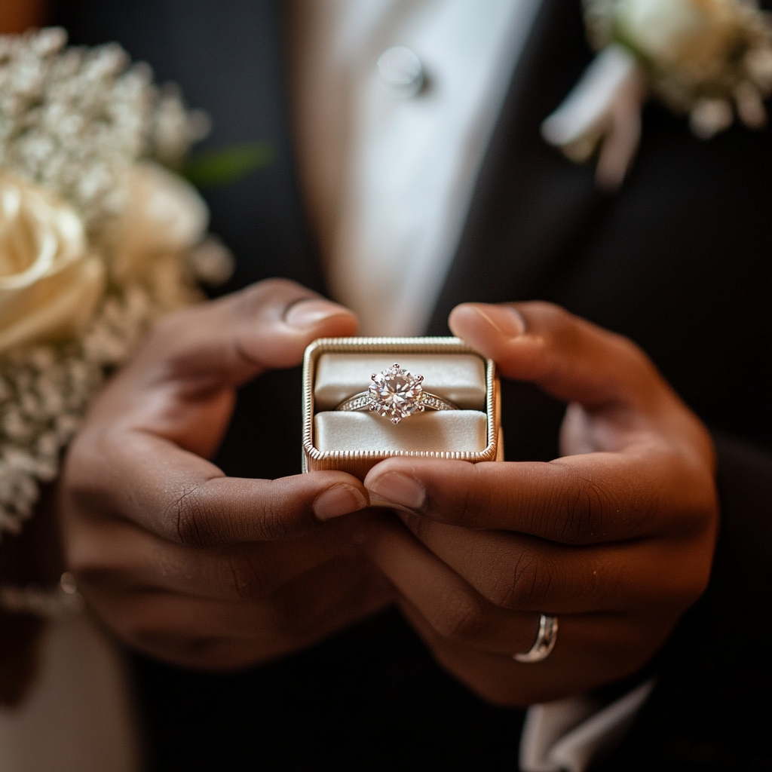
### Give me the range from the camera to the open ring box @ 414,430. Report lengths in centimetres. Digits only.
23.3

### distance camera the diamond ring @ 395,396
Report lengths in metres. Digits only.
0.231

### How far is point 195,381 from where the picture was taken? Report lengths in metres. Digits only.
0.297

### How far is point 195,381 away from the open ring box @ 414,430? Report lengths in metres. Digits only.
0.096

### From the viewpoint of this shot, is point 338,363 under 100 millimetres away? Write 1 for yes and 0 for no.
0

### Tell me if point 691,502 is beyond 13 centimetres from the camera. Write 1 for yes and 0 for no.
1

